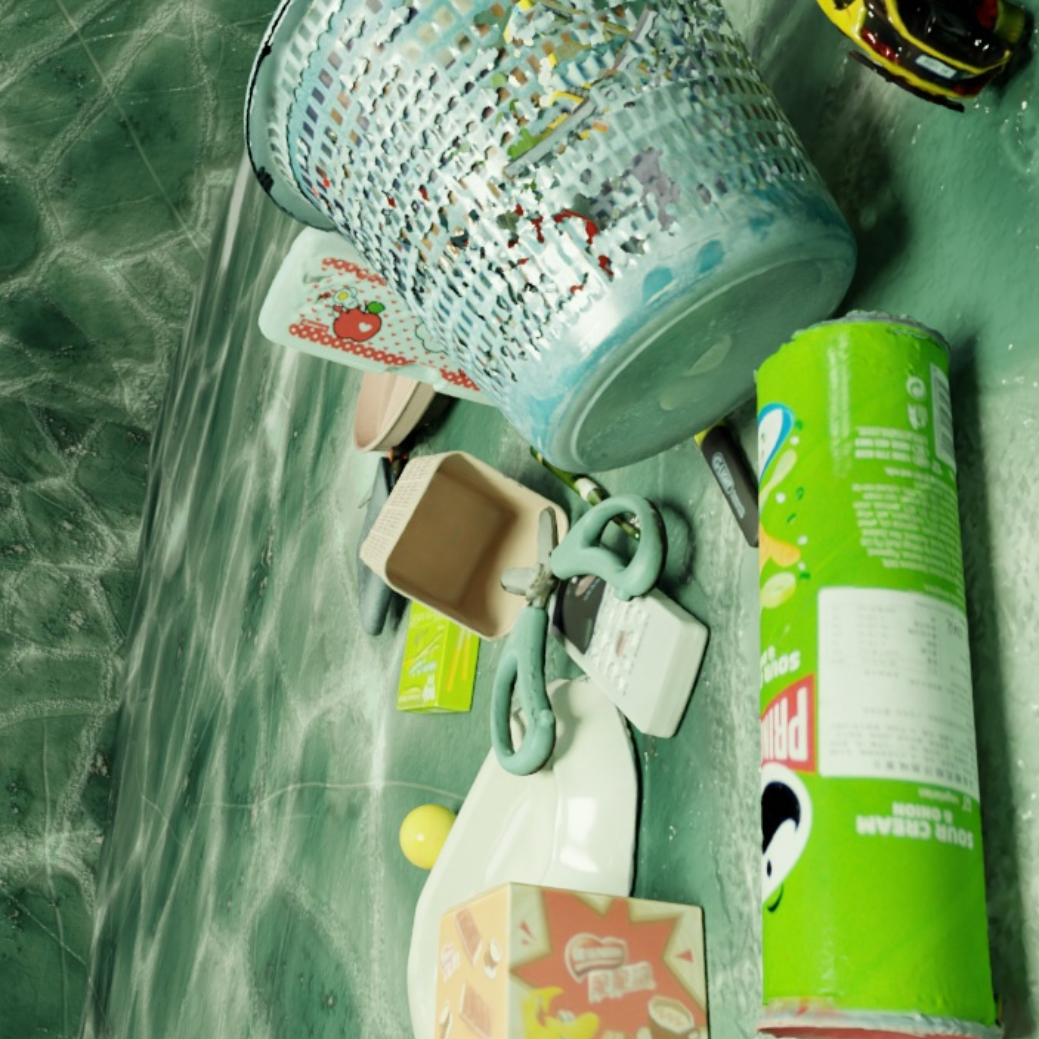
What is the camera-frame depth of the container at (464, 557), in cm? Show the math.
Opposite edges: (373, 520), (522, 607)
Actual span parallel to the image plane ≈ 10.7 cm
Apparent span = √((522 - 373)² + (607 - 520)²) = 173 px
Focal length ≈ 1360 px
Depth = focal length · actual span / apparent span = 1360 · 10.7 / 173 = 84.1 cm
